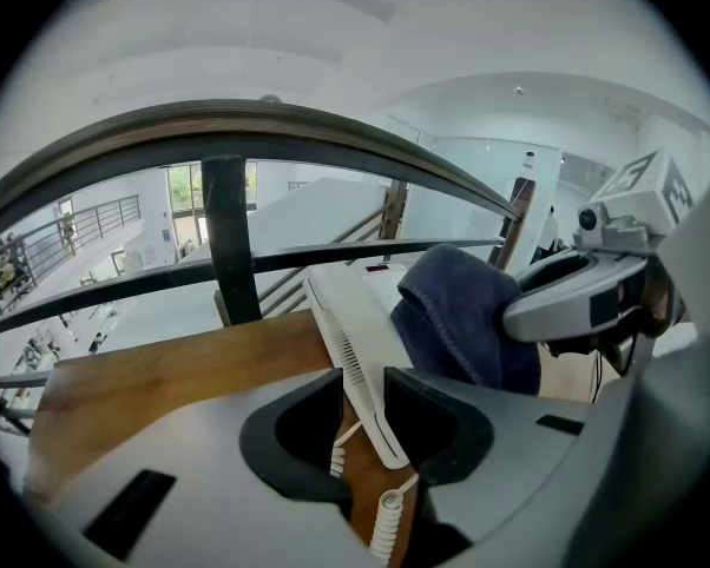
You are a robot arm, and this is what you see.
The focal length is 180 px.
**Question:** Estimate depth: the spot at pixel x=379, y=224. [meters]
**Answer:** Its depth is about 2.47 m.

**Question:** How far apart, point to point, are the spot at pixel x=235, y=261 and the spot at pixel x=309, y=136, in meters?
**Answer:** Approximately 0.21 m.

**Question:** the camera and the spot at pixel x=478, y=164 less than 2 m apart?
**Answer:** no

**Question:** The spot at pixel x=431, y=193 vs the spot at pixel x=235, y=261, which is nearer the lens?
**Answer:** The spot at pixel x=235, y=261 is closer.

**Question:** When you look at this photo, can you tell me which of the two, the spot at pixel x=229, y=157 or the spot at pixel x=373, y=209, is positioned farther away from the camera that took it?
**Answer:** The spot at pixel x=373, y=209, I'd say.

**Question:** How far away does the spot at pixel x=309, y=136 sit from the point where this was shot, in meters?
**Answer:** It's 0.20 m away.

